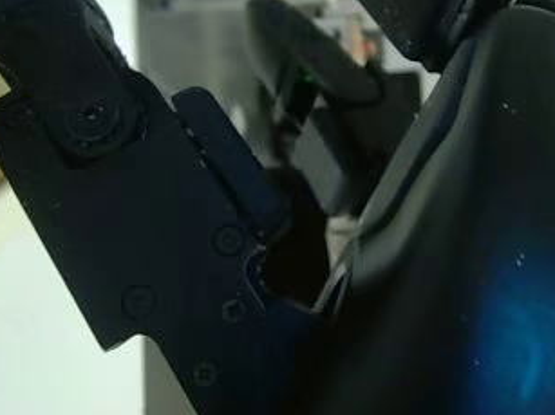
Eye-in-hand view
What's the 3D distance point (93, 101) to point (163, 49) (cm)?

263.8

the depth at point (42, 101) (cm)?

7.6

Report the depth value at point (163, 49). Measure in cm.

255.7

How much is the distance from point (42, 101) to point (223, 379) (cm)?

4.4

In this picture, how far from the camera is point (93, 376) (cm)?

51.0

